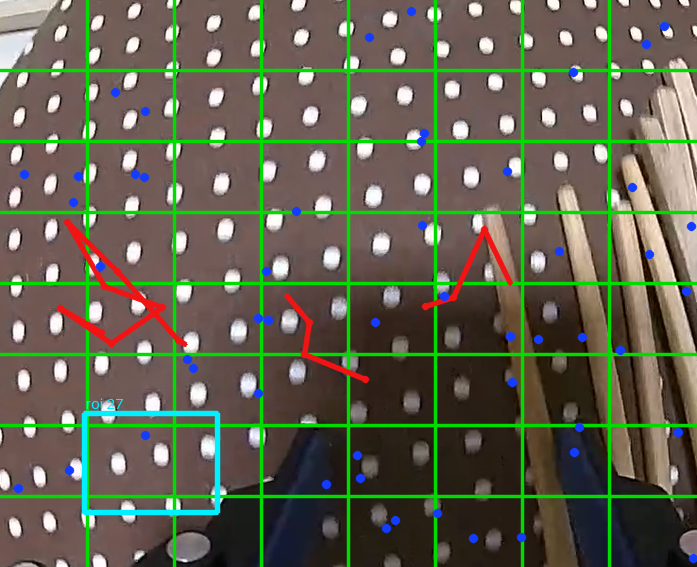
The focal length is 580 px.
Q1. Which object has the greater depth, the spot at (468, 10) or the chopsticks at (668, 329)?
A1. the spot at (468, 10)

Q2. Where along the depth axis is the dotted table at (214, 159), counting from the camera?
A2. roughly 137 millimeters

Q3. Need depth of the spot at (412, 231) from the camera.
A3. roughly 133 millimeters

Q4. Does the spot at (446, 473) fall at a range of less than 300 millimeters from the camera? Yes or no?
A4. yes

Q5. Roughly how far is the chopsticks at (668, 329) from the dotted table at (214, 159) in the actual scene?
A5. roughly 116 millimeters

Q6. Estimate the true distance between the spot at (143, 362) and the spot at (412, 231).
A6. roughly 70 millimeters

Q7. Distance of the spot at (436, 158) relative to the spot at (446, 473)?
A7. roughly 73 millimeters

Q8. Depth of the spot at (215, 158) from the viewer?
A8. roughly 137 millimeters

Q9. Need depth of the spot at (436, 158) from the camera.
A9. roughly 136 millimeters

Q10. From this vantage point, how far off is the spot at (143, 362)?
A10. roughly 130 millimeters

